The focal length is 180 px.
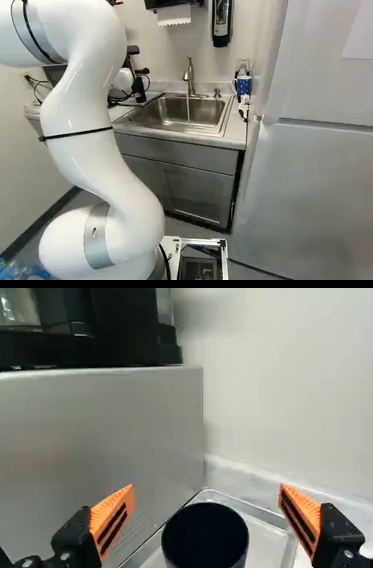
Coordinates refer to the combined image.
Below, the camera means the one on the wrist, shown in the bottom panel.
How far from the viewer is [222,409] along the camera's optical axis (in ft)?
1.467

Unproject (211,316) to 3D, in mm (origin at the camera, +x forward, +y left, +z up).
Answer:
(410, -54, 235)

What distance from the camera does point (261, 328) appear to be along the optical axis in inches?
13.89

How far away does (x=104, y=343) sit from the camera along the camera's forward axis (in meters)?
0.249

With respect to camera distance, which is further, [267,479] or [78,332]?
[267,479]

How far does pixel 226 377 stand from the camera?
42.2cm

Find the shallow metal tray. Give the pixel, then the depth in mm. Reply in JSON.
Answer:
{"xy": [263, 556], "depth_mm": 306}

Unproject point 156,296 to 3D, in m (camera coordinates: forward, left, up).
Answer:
(0.325, 0.046, 0.212)

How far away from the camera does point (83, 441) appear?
217mm

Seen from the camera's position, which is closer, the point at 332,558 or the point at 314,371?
the point at 332,558

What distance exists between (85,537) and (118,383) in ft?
0.584

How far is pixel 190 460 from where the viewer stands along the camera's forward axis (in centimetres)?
39.3

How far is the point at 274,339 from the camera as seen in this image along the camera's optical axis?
34.4 cm

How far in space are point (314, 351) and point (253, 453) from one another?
233 millimetres

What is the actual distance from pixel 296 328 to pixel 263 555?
0.415m

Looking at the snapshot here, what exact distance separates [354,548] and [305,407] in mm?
305

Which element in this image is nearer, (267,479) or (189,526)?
(189,526)

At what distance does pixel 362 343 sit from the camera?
267mm
